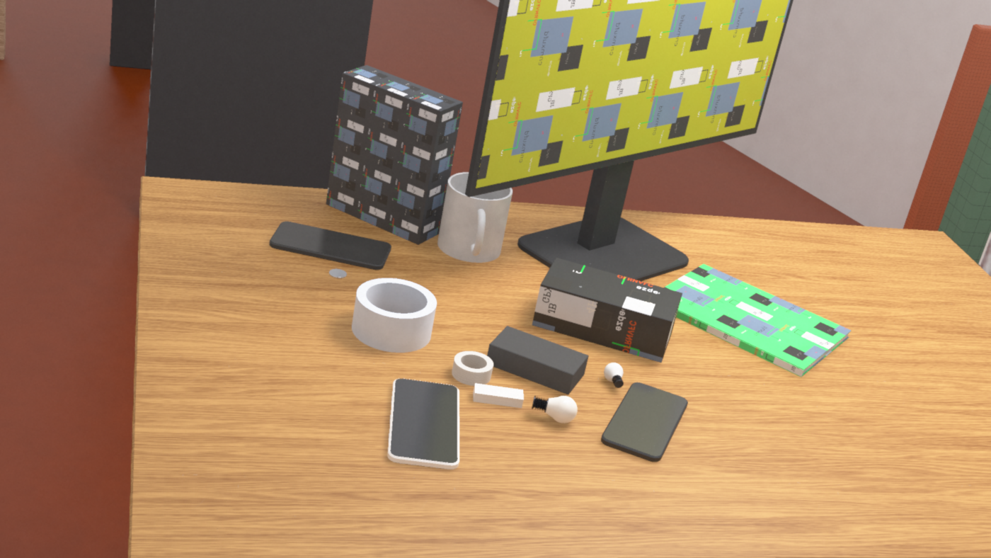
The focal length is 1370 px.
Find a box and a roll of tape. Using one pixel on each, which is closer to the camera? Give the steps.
Box: at (393, 153), depth: about 188.9 cm
Roll of tape: at (472, 368), depth: about 161.4 cm
Depths: 161.4 < 188.9
Answer: roll of tape
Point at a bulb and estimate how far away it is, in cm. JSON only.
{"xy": [614, 374], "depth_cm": 166.3}
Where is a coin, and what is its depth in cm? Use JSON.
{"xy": [338, 273], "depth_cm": 179.9}
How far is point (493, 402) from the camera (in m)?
1.588
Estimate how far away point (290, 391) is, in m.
1.540
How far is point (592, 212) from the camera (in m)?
1.955
